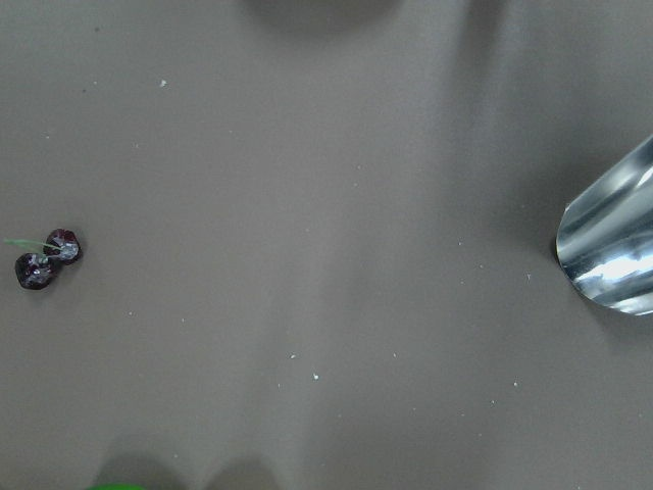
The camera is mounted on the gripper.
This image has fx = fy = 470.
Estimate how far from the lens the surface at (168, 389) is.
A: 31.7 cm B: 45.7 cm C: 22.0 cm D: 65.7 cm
A
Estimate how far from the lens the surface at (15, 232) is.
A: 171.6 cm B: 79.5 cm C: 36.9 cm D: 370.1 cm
C
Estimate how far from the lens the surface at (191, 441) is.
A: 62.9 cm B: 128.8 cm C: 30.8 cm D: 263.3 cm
C
